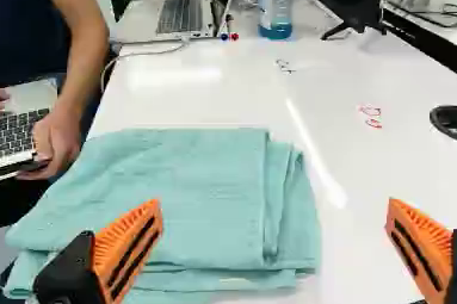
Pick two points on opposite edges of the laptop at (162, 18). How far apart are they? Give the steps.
Actual span ≈ 21.9 cm
Edges: (121, 21), (214, 16)
Apparent span = √((214 − 121)² + (21 − 16)²) = 93 px
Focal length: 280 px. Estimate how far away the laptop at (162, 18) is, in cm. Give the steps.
Distance = focal length × actual span / apparent span = 280 × 21.9 / 93 = 65.9 cm
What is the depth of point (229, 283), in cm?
21.0
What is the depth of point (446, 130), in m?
0.37
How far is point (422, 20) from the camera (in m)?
0.70
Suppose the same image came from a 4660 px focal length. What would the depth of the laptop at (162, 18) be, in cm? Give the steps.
Distance = focal length × actual span / apparent span = 4660 × 21.9 / 93 = 1097.4 cm
